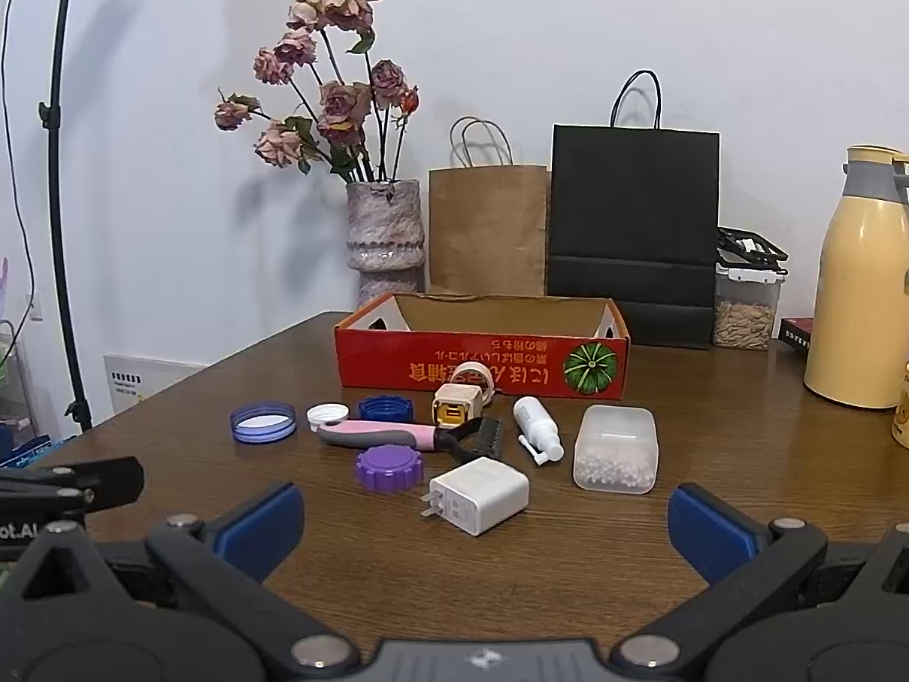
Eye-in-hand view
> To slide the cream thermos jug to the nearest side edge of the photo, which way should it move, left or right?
right
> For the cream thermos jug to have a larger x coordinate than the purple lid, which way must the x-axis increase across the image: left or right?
right
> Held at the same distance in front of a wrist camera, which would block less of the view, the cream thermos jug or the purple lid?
the purple lid
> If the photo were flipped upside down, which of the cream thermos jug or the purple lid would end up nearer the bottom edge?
the cream thermos jug
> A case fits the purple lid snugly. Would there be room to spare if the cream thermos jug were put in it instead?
no
